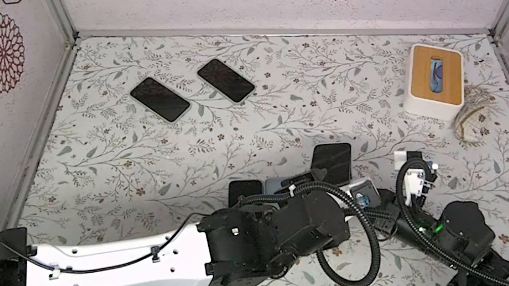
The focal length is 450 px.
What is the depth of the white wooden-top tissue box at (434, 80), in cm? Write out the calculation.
True size ≈ 14.4 cm
Opposite edges: (404, 80), (464, 80)
Apparent size = 464 − 404 = 60 px
Depth = focal length × true size / apparent size = 450 × 14.4 / 60 = 108.0 cm
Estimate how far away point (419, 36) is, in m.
1.242
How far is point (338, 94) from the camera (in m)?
1.113
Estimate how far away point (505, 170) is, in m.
0.981
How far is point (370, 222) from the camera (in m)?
0.722
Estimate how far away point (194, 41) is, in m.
1.222
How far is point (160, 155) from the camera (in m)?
1.005
